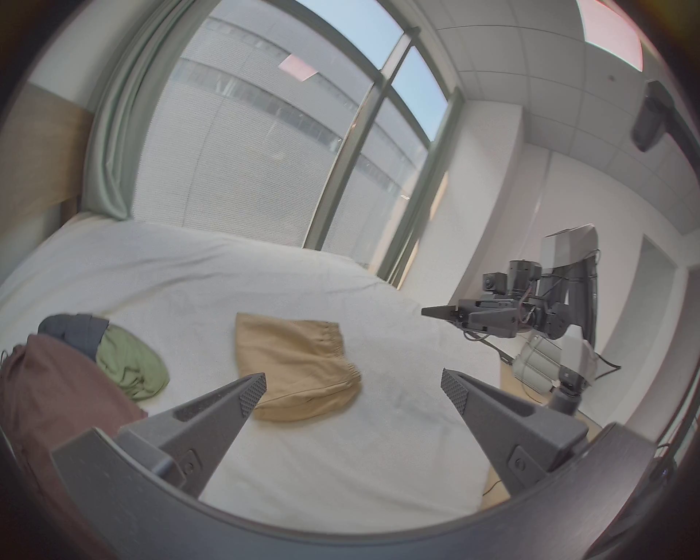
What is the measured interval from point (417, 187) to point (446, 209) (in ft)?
1.339

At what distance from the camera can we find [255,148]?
95.6 cm

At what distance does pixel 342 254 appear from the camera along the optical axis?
70.97 inches

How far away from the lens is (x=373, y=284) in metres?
1.226

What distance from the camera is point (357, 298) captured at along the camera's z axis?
0.881 meters

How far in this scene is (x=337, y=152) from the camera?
1.352 m

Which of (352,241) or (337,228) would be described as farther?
(352,241)

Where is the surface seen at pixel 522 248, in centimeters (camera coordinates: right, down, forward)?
(223.5, -42.3, 189.6)

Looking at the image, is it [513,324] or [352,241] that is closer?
[513,324]

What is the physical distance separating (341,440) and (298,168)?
1.489 metres

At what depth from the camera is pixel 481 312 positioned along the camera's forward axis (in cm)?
24.8

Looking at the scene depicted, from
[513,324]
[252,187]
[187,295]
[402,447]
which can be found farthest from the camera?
[252,187]

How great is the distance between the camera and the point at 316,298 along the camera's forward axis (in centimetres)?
70.7

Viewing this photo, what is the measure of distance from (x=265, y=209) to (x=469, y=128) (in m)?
2.492

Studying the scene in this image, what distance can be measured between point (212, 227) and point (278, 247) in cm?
44.9

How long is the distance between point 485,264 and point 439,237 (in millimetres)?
895

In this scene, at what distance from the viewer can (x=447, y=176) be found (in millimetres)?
1885

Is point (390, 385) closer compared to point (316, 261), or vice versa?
point (390, 385)

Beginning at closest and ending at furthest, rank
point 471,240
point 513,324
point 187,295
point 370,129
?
point 513,324 → point 187,295 → point 370,129 → point 471,240

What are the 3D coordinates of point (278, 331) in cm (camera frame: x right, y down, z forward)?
(-15.3, 10.9, 38.5)

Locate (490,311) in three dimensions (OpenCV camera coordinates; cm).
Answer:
(20.9, 4.6, 23.8)

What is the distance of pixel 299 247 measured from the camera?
1.552 metres

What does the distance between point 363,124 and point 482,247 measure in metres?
1.796
